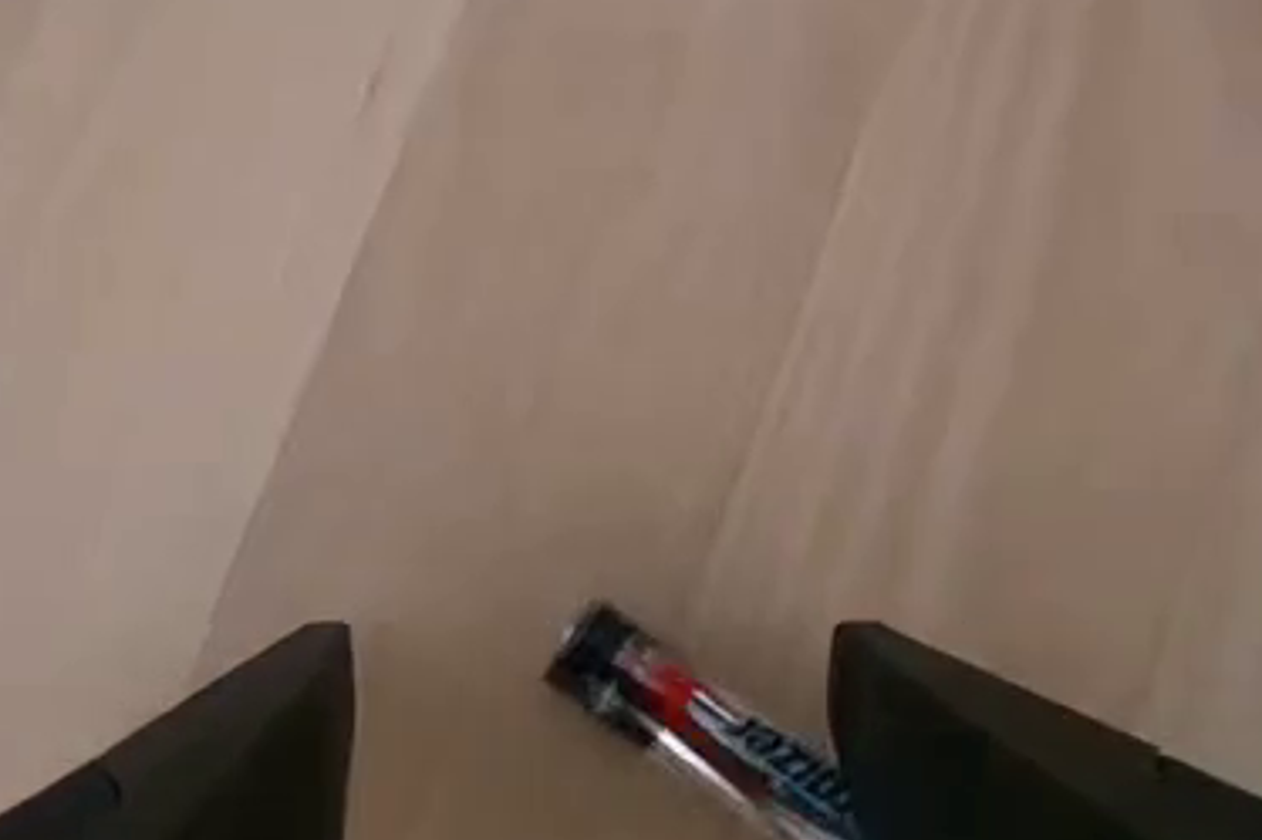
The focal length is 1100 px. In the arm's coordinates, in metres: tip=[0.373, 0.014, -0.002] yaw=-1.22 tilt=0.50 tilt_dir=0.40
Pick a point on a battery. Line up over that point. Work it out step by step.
Battery: pixel (723, 753)
Spot straight below the gripper: (608, 677)
Offset right in the picture ~ 0.013 m
Offset up in the picture ~ -0.008 m
Picture right, in the arm's axes = (cos(yaw), sin(yaw)) = (cos(-1.22), sin(-1.22)) = (0.344, -0.939)
Picture up, in the arm's axes = (-sin(yaw), cos(yaw)) = (0.939, 0.344)
Move = offset right * picture right + offset up * picture up = 0.013 * (0.344, -0.939) + (-0.008) * (0.939, 0.344) = (-0.003, -0.015) m
Target = tip + move = (0.373, 0.014) + (-0.003, -0.015) = (0.370, -0.001) m
Distance to move = sqrt((-0.003)**2 + (-0.015)**2) = 0.015 m
Lined up to begin with (within 0.02 m)? 0.015 < 0.02, so yes
